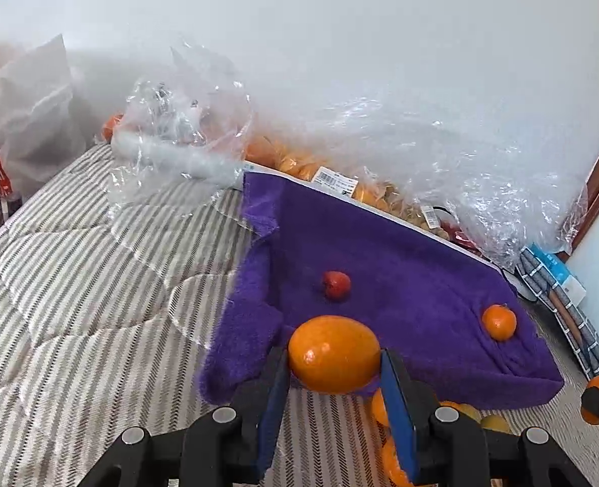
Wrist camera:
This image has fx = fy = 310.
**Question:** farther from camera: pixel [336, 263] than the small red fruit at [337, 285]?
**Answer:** yes

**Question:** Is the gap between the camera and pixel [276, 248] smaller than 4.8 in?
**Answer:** no

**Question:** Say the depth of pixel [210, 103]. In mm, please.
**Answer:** 276

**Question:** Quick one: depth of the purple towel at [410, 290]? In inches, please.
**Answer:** 11.9

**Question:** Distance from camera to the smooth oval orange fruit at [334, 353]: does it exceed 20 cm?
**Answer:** no

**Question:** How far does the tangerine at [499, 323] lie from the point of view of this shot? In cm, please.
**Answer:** 27.5

